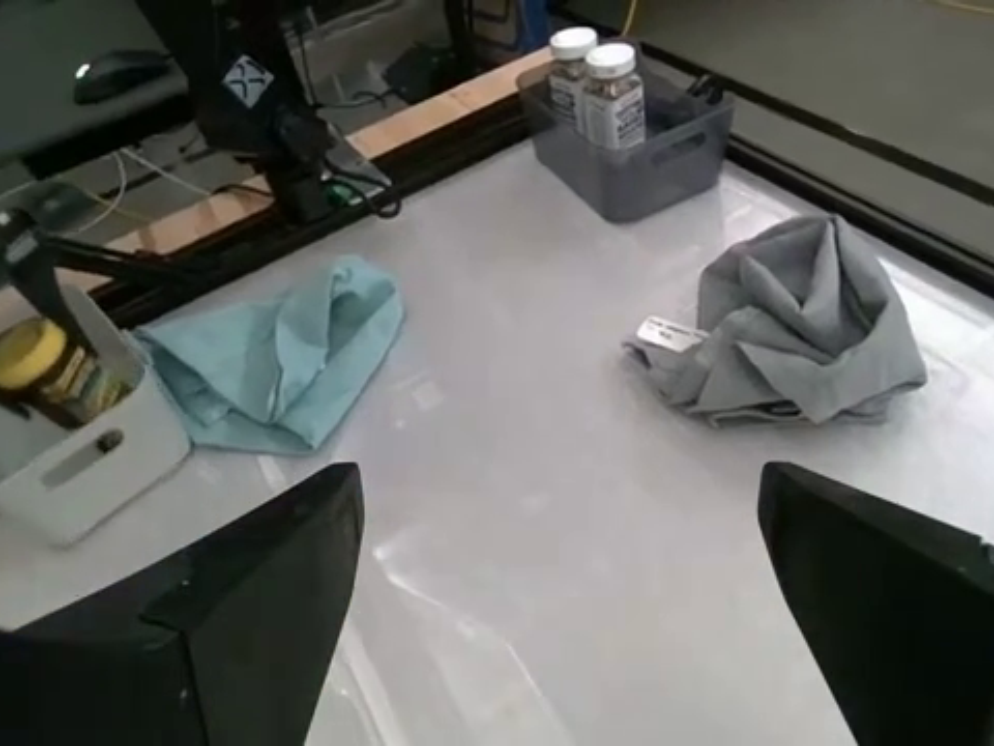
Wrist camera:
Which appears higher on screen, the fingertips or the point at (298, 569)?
The fingertips
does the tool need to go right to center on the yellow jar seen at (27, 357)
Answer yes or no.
No
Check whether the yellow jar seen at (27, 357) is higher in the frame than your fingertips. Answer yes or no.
Yes
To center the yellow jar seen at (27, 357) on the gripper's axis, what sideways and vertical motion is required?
Left by 307 millimeters, then down by 79 millimeters
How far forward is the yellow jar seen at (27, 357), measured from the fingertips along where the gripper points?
292 millimeters
